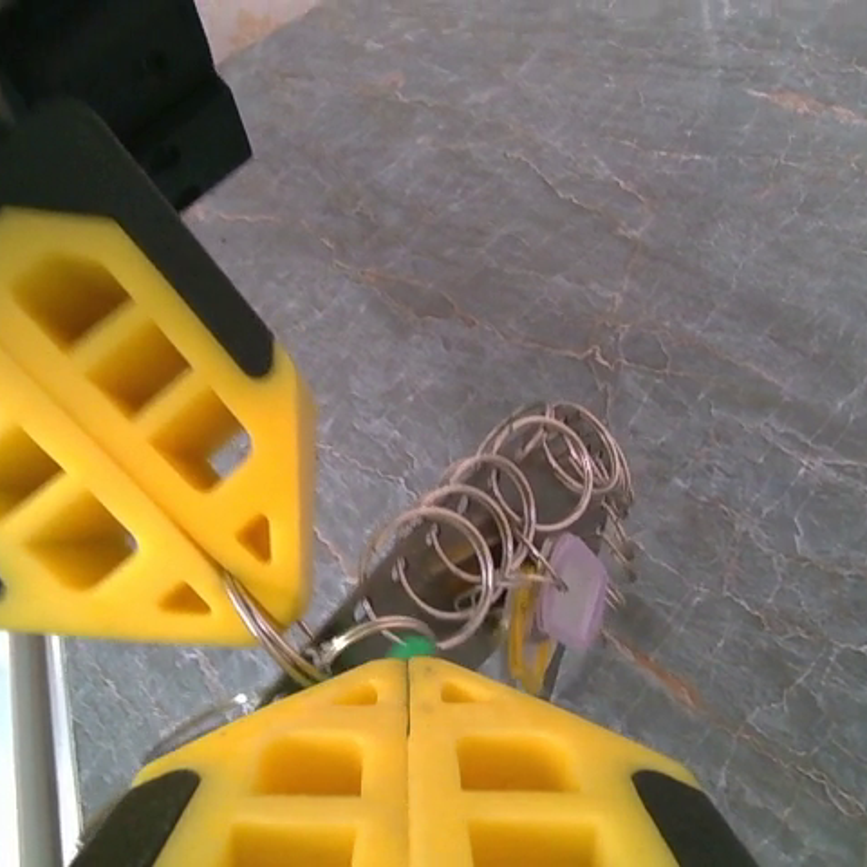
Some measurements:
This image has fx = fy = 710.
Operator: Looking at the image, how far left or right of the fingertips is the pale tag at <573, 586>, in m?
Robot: right by 0.029
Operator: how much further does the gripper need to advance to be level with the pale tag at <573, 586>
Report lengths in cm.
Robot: 3.5
